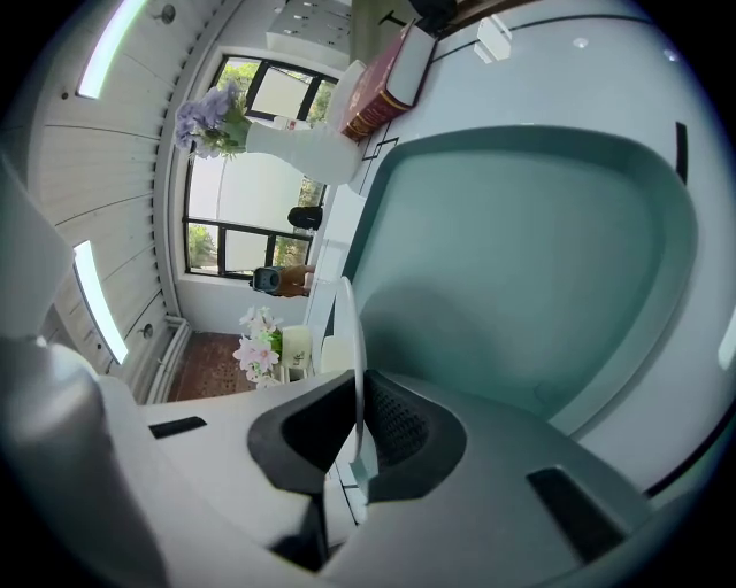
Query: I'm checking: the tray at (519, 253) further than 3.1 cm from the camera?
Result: yes
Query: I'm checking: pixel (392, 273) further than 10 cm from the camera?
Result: yes
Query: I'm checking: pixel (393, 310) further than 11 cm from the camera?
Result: yes
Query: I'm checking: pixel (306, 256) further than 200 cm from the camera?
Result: yes
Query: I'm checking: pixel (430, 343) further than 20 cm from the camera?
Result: no
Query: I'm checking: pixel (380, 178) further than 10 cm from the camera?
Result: yes
